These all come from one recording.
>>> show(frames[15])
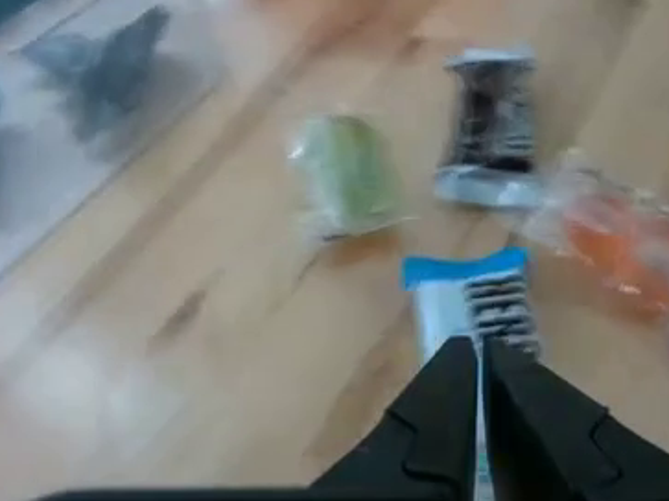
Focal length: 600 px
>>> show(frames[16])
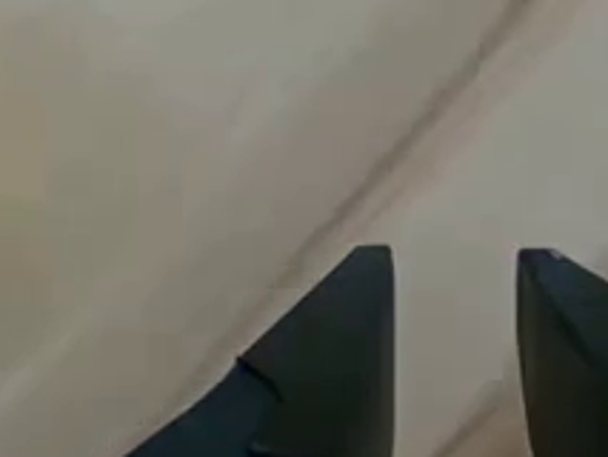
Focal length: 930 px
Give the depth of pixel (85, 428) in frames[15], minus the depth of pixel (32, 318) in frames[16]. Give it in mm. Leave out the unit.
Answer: -79
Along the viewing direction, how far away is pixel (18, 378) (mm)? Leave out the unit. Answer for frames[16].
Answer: 248
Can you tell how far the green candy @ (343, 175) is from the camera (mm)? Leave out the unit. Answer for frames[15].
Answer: 195
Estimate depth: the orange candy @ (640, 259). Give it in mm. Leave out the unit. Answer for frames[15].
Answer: 150
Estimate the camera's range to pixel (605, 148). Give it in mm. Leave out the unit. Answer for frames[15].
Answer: 180
